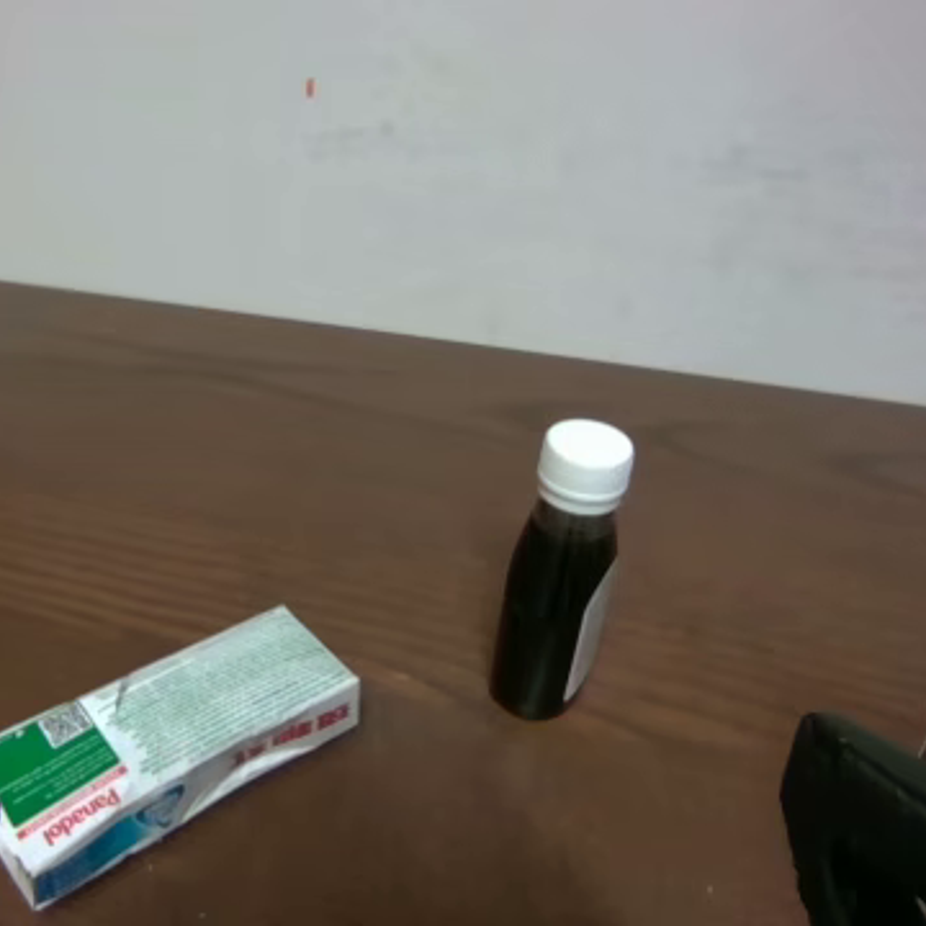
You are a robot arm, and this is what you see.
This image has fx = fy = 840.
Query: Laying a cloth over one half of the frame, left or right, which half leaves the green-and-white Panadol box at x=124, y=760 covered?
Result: left
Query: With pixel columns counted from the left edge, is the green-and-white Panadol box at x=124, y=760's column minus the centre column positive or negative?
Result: negative
